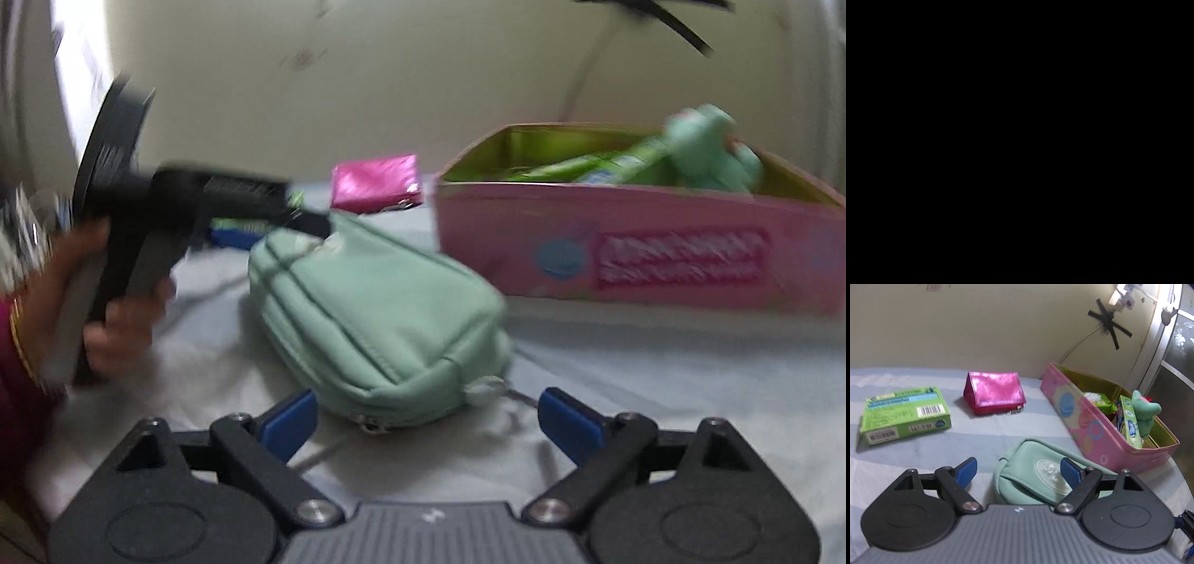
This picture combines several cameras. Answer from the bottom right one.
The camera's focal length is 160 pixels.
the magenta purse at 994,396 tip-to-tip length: 103 mm
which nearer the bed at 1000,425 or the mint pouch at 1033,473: the mint pouch
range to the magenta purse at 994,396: 239 mm
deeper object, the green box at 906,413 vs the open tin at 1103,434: the open tin
